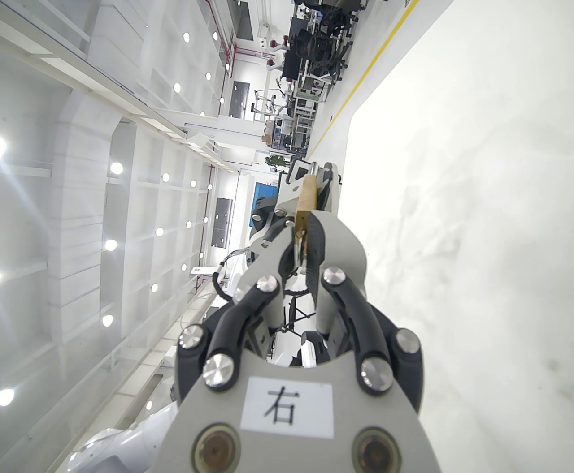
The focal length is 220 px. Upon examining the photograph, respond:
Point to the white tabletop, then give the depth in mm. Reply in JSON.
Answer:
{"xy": [470, 202], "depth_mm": 196}

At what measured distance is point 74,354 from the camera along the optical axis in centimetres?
294.9

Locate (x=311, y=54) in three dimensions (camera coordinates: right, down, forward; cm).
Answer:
(33.6, -307.0, 376.6)

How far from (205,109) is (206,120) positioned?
1002mm

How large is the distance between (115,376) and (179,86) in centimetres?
623.6

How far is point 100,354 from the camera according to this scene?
3470 mm

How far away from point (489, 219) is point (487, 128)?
0.08m

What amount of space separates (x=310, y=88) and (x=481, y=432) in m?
5.83

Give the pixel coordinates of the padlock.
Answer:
(306, 197)

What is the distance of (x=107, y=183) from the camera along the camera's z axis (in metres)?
3.35

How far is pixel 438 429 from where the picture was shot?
193 millimetres

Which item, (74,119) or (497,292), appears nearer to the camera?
(497,292)

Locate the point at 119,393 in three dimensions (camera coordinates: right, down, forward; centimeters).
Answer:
(-341.6, 330.2, 373.6)

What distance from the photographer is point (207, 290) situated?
6.28m

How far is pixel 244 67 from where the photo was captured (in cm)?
638.9

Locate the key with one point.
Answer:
[300,237]

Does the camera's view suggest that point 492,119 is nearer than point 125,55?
Yes

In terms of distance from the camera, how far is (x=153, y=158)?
168.20 inches

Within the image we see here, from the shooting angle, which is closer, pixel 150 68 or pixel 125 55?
pixel 125 55

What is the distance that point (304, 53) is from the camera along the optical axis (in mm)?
3801
